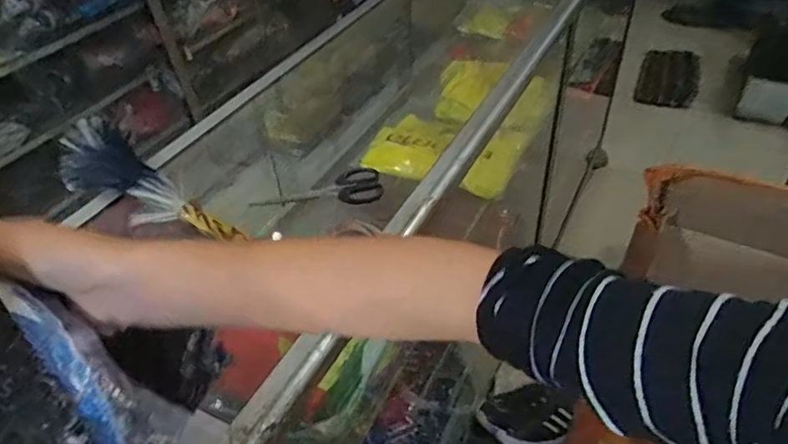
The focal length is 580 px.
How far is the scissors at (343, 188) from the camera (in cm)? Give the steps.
Edges: (249, 203), (376, 200)
True size across the view ~ 14.7 cm
Apparent size = sqrt((376 - 249)**2 + (203 - 200)**2) = 127 px
Depth = focal length * true size / apparent size = 580 * 14.7 / 127 = 67.1 cm
